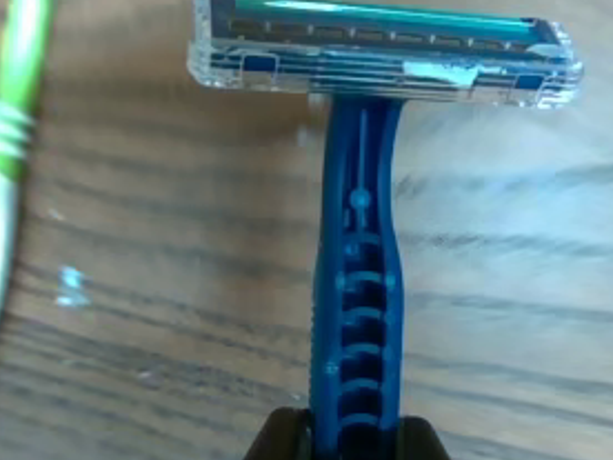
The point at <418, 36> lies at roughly 91 mm from the camera.
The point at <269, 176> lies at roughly 149 mm from the camera.
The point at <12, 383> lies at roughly 153 mm from the camera.
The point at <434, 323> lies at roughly 149 mm from the camera.
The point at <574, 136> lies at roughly 147 mm from the camera.
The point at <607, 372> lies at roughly 148 mm from the camera.
